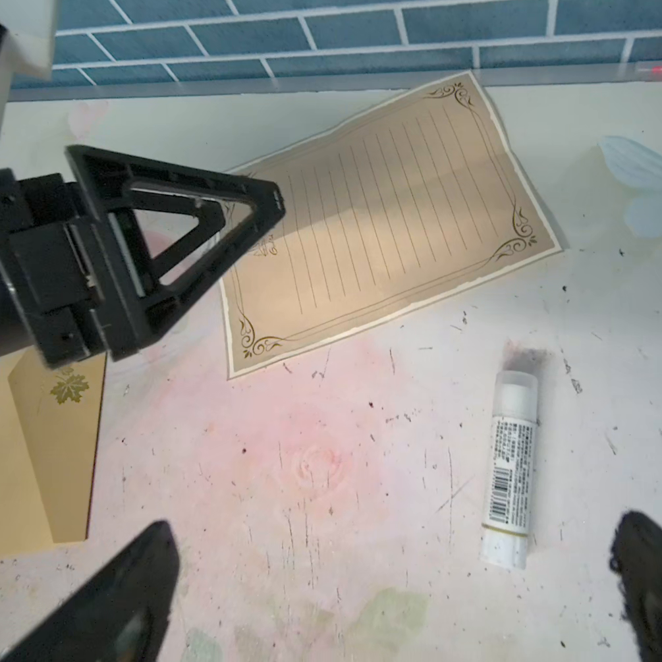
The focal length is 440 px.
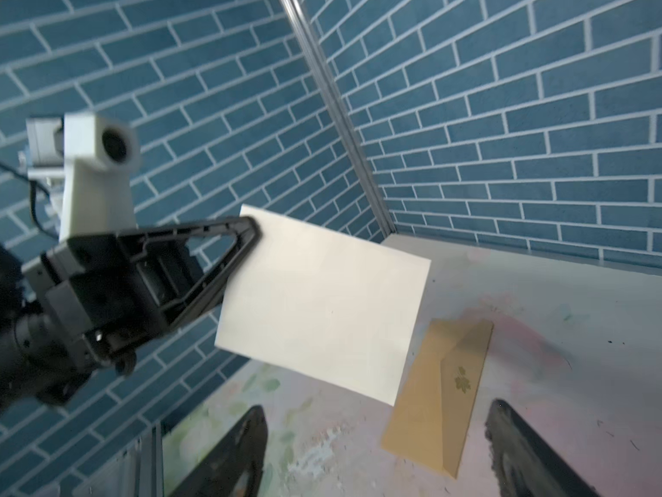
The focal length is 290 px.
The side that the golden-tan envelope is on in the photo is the right.
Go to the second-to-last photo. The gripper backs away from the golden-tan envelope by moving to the right.
